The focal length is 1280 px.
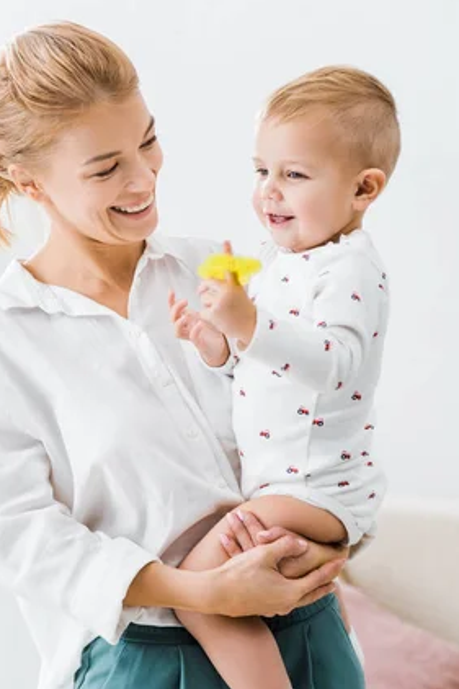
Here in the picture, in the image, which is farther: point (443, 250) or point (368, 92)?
point (443, 250)

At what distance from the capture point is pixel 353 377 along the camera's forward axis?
1.42m

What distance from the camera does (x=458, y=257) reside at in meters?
2.70

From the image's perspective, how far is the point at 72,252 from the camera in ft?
4.98

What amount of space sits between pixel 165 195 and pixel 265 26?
16.8 inches

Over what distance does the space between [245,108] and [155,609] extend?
5.15 feet

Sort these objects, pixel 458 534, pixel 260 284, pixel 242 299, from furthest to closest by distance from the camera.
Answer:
pixel 458 534
pixel 260 284
pixel 242 299

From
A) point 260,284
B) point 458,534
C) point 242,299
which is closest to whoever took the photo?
point 242,299

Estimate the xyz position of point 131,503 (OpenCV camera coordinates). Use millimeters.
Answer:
(-110, 178, 1434)

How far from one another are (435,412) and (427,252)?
0.35m

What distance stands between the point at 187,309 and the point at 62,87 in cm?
28

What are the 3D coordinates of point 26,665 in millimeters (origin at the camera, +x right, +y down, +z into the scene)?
(-495, 785, 3120)

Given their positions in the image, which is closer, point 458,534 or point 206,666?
point 206,666

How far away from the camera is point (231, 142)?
9.21ft

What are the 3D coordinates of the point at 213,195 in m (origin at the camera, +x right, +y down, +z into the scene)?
(-0.04, -0.33, 2.84)

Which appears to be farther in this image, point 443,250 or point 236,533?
point 443,250

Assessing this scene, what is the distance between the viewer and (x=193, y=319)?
1.36 meters

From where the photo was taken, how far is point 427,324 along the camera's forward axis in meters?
2.75

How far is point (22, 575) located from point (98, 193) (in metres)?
0.43

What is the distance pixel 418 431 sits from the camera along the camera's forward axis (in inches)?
111

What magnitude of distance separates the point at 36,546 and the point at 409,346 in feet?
4.97

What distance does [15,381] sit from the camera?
1429mm

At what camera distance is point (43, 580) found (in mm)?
1414
